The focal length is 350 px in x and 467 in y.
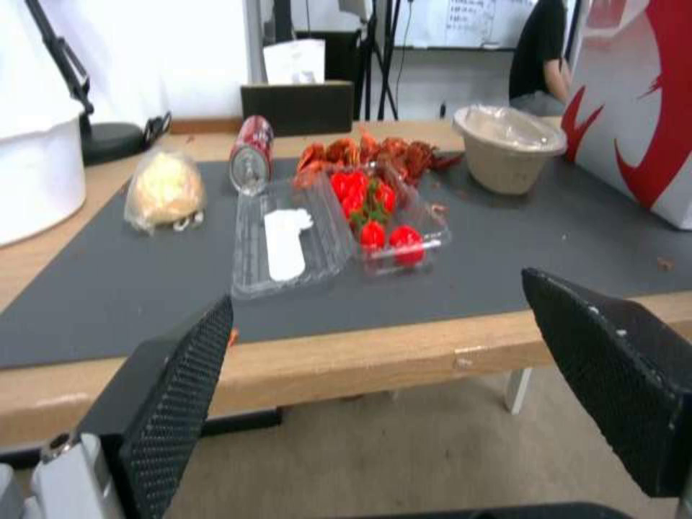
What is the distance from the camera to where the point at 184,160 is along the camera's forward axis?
420 millimetres

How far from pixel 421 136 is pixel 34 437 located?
2.310 ft

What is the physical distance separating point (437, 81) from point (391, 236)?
2.878 meters

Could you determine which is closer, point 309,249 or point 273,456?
point 309,249

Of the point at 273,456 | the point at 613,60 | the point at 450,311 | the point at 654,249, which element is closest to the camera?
the point at 450,311

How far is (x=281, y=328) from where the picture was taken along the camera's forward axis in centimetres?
28.0

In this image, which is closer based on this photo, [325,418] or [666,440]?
[666,440]

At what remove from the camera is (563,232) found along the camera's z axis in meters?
0.415

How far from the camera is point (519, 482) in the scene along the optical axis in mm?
1031

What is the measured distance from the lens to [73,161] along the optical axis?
16.29 inches

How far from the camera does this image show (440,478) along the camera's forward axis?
1.036 metres

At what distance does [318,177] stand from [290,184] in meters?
0.051

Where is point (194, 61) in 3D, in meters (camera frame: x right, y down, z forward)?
(-0.308, -0.311, 0.712)

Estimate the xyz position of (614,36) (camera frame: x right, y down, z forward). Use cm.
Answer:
(39.3, -24.9, 50.3)

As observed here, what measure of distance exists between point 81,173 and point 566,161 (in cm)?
75.5

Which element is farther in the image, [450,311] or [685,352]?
[450,311]

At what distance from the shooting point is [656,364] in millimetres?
71

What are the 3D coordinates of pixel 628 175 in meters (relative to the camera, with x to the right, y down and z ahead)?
(0.403, -0.095, 0.492)

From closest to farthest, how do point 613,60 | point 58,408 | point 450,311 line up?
point 58,408 → point 450,311 → point 613,60

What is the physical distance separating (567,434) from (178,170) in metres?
1.307

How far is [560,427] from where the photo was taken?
1.178 meters

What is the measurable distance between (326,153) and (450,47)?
2.468m

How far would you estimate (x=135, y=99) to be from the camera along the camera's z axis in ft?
2.463
